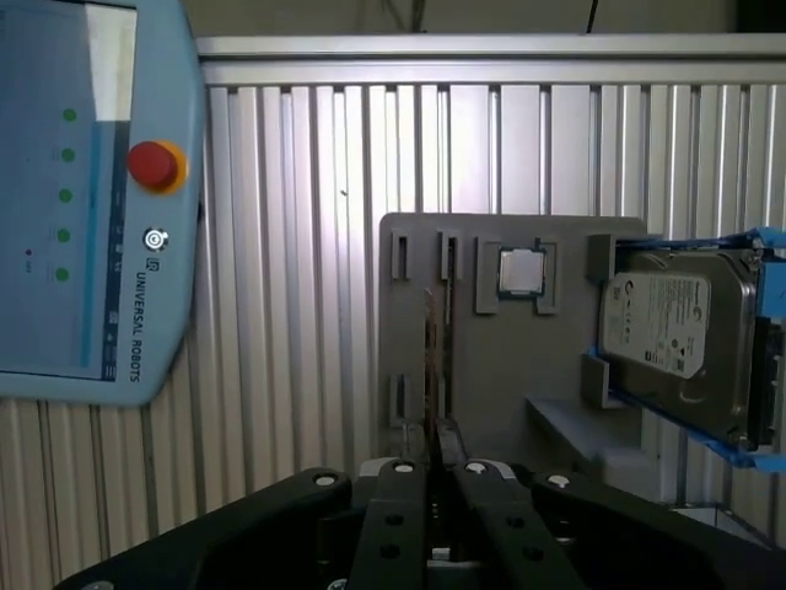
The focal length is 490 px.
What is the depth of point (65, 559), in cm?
38.9
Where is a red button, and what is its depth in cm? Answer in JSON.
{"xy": [151, 162], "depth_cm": 31.4}
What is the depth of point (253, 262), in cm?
37.3
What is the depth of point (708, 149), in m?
0.379
